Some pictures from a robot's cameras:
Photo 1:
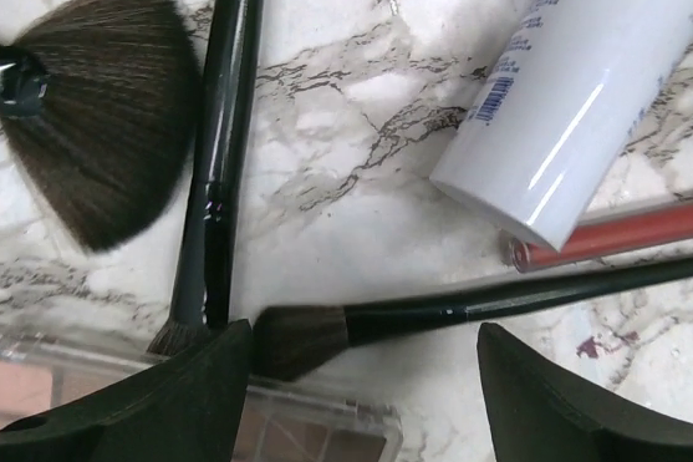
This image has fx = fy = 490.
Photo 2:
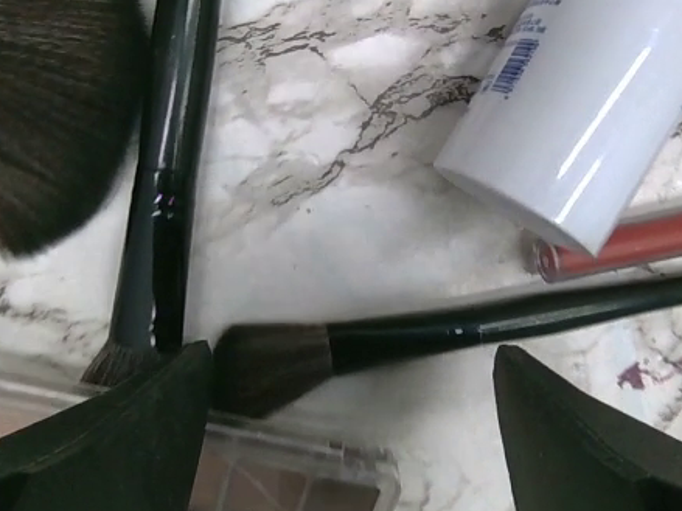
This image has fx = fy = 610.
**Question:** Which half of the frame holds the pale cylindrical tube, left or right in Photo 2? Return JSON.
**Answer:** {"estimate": "right"}

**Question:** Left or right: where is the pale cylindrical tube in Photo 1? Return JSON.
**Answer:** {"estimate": "right"}

